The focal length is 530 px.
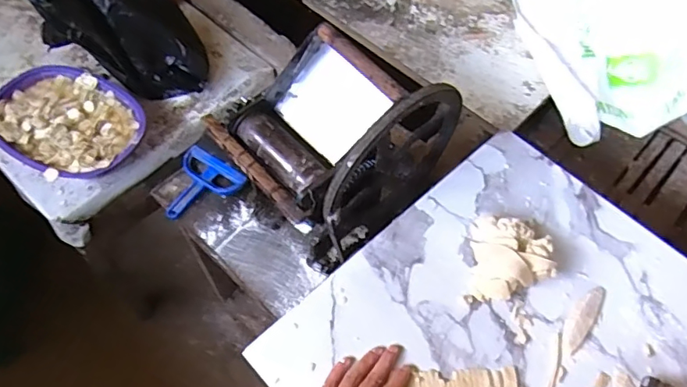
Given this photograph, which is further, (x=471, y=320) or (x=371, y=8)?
(x=371, y=8)

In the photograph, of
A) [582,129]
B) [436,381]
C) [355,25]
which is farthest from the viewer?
[355,25]

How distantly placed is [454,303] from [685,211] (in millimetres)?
834

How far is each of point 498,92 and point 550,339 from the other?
638 millimetres

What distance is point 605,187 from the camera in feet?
4.03

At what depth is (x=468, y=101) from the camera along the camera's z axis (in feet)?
3.63

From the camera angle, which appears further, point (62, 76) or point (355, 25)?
point (355, 25)

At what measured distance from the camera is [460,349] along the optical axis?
2.050ft

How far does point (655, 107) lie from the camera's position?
1030 millimetres

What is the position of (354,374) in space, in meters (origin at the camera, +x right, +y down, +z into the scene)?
(0.013, 0.202, 0.591)

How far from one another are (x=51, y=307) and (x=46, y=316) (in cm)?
2.9

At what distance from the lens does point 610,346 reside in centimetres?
63.0

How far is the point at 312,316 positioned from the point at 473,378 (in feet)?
0.65

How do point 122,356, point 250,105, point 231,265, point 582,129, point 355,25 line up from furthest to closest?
point 122,356 → point 355,25 → point 582,129 → point 231,265 → point 250,105

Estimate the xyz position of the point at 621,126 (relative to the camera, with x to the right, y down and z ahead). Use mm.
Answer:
(553, -133, 1059)

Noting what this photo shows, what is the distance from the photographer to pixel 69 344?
1.59 metres

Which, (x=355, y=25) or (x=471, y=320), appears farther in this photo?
(x=355, y=25)

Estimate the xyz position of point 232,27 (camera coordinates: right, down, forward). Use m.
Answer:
(-0.263, -0.391, 1.253)

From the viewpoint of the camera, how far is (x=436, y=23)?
1232 mm

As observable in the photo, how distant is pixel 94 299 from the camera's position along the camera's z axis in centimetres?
162.7

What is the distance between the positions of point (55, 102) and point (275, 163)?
1.867 feet

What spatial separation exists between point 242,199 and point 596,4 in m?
0.81

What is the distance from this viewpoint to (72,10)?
3.137 ft
